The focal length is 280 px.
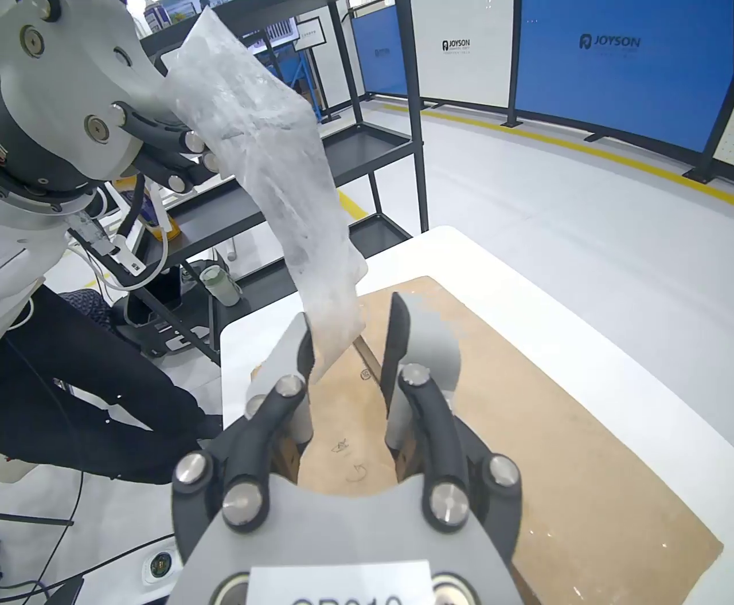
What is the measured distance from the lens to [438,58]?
8.468 feet

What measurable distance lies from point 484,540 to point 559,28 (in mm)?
2979

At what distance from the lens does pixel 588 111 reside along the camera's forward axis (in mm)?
1830

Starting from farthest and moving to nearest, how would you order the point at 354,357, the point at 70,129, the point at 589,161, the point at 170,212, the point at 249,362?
the point at 589,161, the point at 170,212, the point at 249,362, the point at 354,357, the point at 70,129

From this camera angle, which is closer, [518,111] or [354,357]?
[354,357]

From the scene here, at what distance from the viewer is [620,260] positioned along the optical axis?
3.645 feet

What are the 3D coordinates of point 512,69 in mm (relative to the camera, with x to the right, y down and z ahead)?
(1267, -1935, 2093)

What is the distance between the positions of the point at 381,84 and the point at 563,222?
327.2 centimetres

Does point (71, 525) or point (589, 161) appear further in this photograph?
point (589, 161)

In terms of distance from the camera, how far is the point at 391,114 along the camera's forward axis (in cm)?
301.4

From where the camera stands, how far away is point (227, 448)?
7.4cm

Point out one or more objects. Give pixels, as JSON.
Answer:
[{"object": "clear plastic bag", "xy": [269, 161]}]

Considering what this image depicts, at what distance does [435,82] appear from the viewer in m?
2.760

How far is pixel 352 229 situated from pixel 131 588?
1131 mm

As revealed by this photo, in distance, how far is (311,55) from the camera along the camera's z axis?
3222 mm

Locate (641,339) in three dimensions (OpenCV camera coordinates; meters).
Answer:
(0.952, 0.116, 0.870)

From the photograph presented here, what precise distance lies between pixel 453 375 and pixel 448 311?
0.196 metres

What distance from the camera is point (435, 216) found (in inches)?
61.72
